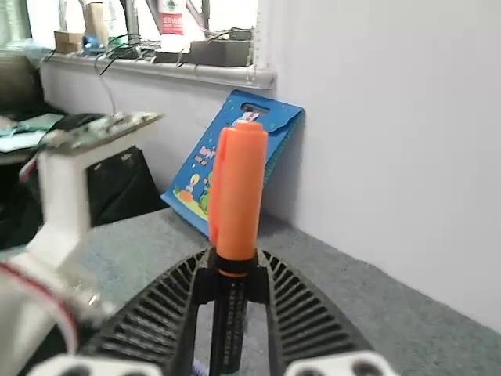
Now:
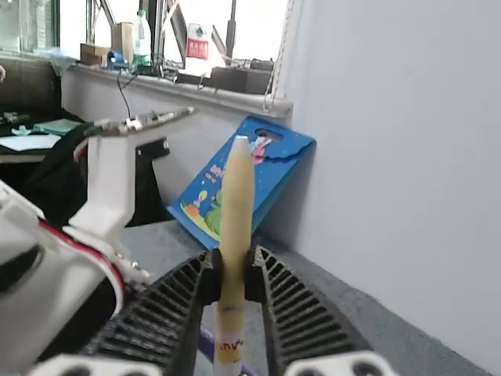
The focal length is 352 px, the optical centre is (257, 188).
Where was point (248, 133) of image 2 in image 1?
[234, 109]
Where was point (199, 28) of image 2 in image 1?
[170, 1]
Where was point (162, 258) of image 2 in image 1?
[158, 250]
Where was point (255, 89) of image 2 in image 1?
[236, 61]
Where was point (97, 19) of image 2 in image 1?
[67, 3]
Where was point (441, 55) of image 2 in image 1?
[429, 2]
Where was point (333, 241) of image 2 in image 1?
[332, 213]
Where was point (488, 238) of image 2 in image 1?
[493, 196]
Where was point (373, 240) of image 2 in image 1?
[372, 208]
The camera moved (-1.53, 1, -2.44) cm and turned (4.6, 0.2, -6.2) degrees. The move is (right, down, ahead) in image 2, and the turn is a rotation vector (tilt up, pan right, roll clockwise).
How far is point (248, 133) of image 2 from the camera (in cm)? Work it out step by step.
Same point in image 1: (234, 109)
Lens distortion: small
Without the rotation = (234, 109) rotated by (-4.6, -0.2, 6.2) degrees = (240, 136)
Shift in x = 240 − 248 = -8 px, too small to triangulate
Depth ≈ 69.2 cm
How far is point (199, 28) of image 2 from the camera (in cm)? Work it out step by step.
Same point in image 1: (170, 1)
Lens distortion: small
Without the rotation = (170, 1) rotated by (-4.6, -0.2, 6.2) degrees = (191, 28)
Shift in x = 191 − 199 = -8 px, too small to triangulate
Depth ≈ 97.8 cm
